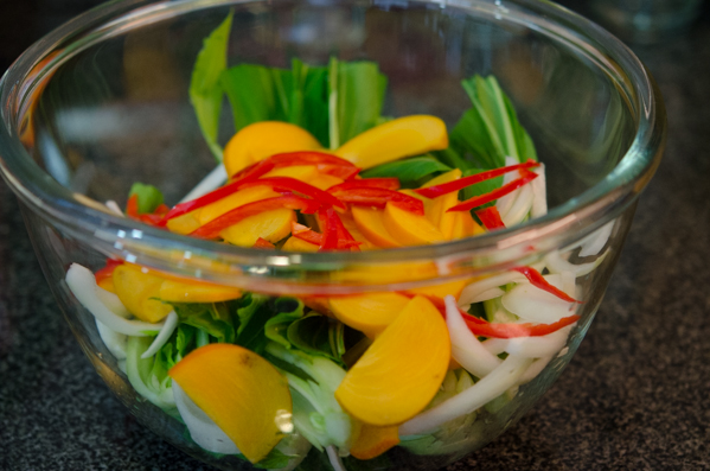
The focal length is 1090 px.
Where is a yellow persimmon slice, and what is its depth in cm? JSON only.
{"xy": [398, 368], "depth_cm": 34.8}
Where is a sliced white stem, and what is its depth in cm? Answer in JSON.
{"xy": [469, 398], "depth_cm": 37.0}
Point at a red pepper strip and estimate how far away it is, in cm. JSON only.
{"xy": [499, 328], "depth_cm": 36.6}
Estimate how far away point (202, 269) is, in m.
0.33
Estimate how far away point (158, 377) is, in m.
0.39
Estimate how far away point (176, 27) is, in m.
0.52
